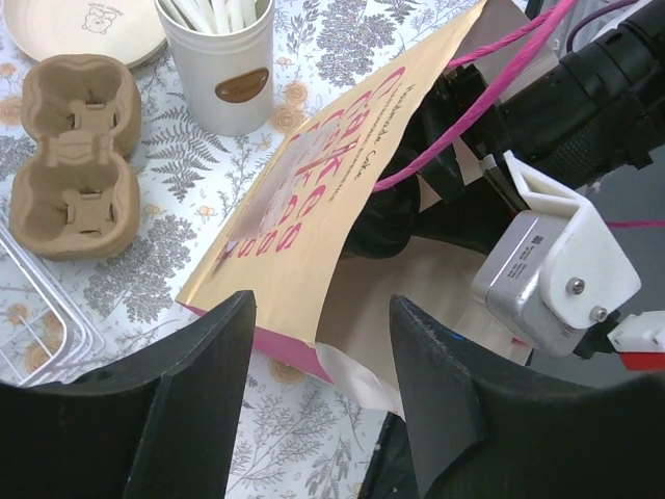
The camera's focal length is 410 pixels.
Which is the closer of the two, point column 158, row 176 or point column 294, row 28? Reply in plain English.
For point column 158, row 176 versus point column 294, row 28, closer to the camera is point column 158, row 176.

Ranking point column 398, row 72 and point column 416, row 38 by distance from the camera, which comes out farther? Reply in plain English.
Of the pair point column 398, row 72 and point column 416, row 38, the one farther out is point column 416, row 38.

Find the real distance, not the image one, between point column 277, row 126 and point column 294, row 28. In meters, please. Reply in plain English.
The vector from point column 277, row 126 to point column 294, row 28 has a length of 0.154m.

